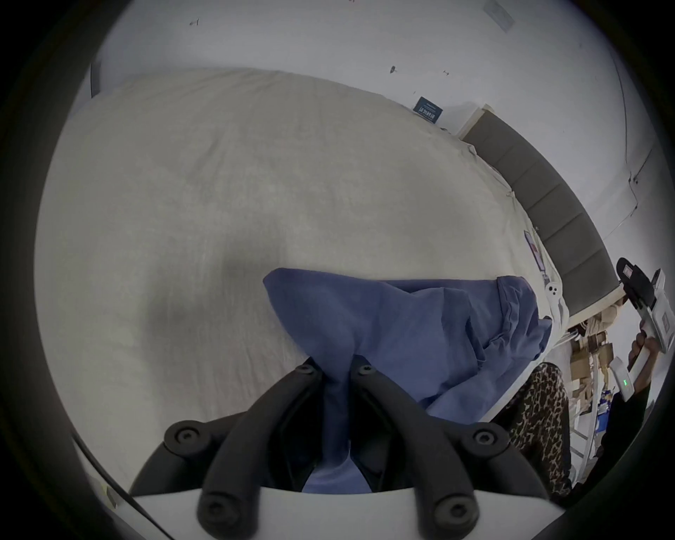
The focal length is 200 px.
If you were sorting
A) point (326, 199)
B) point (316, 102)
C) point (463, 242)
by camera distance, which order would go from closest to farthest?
point (326, 199) < point (463, 242) < point (316, 102)

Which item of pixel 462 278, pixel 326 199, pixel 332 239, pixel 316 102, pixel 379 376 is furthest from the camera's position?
pixel 316 102

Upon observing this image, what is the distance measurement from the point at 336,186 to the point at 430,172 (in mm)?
265

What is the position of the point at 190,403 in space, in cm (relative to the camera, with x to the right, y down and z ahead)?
(-8.9, 8.1, 8.1)

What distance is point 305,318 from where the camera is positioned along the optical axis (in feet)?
0.388

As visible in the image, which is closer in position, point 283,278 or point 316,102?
point 283,278

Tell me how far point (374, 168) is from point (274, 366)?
27.5cm

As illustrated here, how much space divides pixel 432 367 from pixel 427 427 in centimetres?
11.5

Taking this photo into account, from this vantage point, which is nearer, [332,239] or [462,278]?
[332,239]

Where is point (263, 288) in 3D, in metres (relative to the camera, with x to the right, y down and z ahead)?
(-0.052, 0.012, 0.132)

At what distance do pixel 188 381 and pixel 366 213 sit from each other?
21.5 centimetres

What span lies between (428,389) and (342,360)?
0.315 ft

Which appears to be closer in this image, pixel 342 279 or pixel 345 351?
pixel 345 351

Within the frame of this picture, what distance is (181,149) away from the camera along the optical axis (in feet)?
0.512

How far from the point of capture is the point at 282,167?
19.3cm

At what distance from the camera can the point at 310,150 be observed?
0.743 ft

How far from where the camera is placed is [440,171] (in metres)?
0.384

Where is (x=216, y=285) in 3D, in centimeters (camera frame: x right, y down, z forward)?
(-8.3, 1.0, 12.0)

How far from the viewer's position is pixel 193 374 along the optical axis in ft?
0.296

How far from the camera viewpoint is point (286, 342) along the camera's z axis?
0.122 meters

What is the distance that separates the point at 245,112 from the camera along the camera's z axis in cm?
22.8

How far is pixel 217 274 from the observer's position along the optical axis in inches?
4.86

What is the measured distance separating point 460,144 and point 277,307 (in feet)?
3.645
